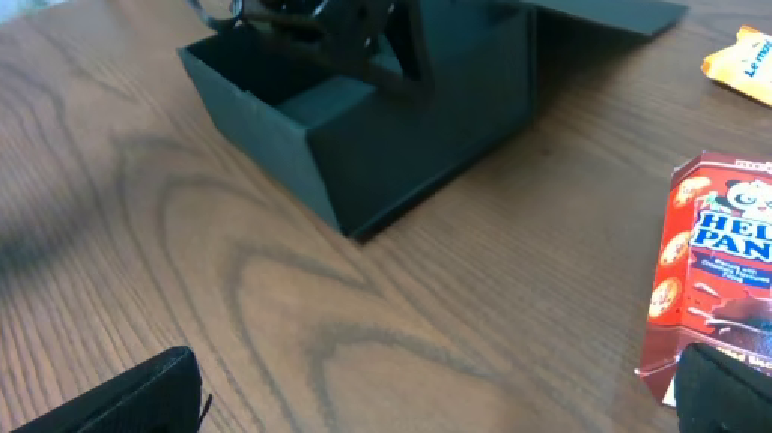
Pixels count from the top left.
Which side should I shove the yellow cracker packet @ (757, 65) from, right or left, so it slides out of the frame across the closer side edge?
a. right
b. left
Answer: b. left
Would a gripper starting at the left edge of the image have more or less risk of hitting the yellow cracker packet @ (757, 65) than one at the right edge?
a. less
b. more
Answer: a. less
